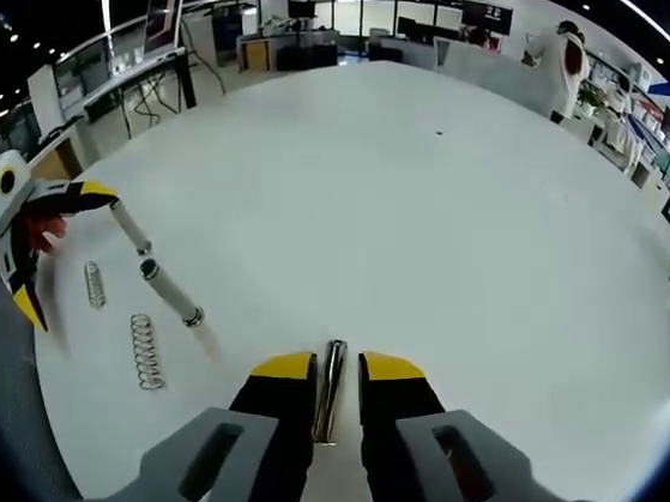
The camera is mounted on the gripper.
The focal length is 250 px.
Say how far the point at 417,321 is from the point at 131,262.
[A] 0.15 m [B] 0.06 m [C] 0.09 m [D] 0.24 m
[D] 0.24 m
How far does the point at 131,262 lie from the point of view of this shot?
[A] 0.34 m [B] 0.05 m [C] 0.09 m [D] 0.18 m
[D] 0.18 m
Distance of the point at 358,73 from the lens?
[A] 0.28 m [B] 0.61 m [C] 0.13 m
[B] 0.61 m
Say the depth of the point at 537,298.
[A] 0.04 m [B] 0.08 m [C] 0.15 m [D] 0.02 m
[C] 0.15 m
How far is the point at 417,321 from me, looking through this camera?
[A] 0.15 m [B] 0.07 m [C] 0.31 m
[A] 0.15 m
